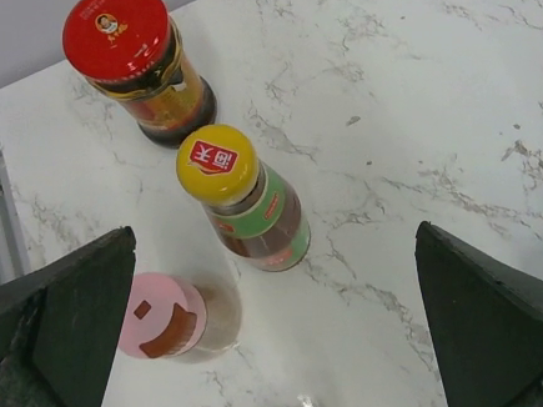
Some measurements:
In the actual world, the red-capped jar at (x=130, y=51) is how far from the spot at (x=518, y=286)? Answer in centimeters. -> 24.8
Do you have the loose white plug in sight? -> No.
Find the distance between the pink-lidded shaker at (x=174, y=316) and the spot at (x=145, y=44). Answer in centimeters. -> 15.5
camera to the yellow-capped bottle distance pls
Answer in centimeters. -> 20.3
